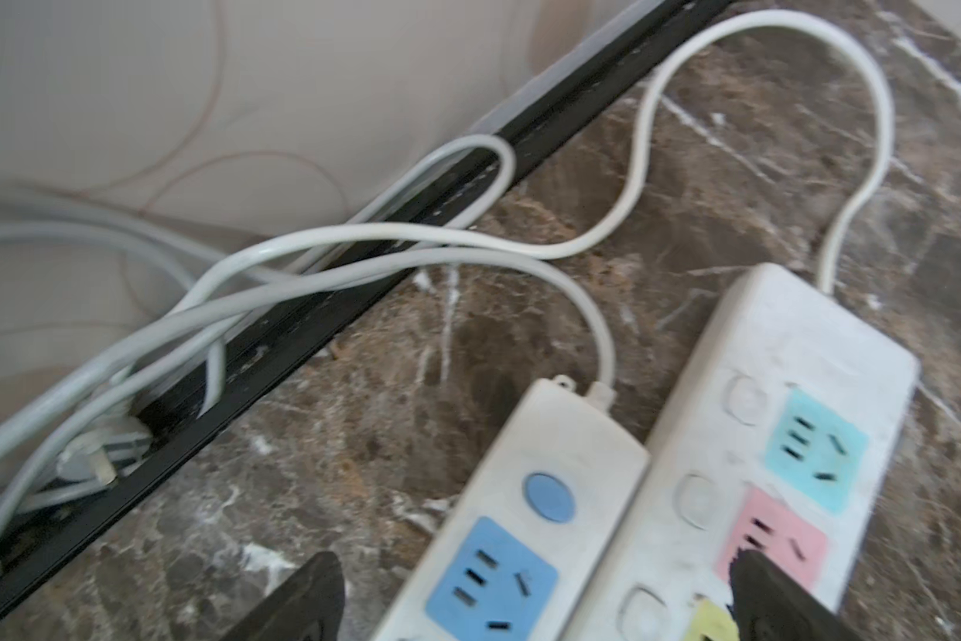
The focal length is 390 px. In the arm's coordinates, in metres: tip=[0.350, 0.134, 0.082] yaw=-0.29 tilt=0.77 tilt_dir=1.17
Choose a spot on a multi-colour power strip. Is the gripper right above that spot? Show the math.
Multi-colour power strip: at (776, 430)
Spot straight below the gripper: (516, 546)
Gap right in the image ≈ 0.105 m
Gap up in the image ≈ 0.039 m
Image right, in the arm's axes = (cos(yaw), sin(yaw)) = (cos(-0.29), sin(-0.29)) = (0.958, -0.286)
Image up, in the arm's axes = (-sin(yaw), cos(yaw)) = (0.286, 0.958)
Move = gap right × image right + gap up × image up = 0.105 × (0.958, -0.286) + 0.039 × (0.286, 0.958) = (0.112, 0.007) m
New position = tip + move = (0.350, 0.134) + (0.112, 0.007) = (0.462, 0.141) m
Length of the move = √(0.112² + 0.007²) = 0.112 m
Lined up (within 0.02 m)? 0.112 ≥ 0.02, so no
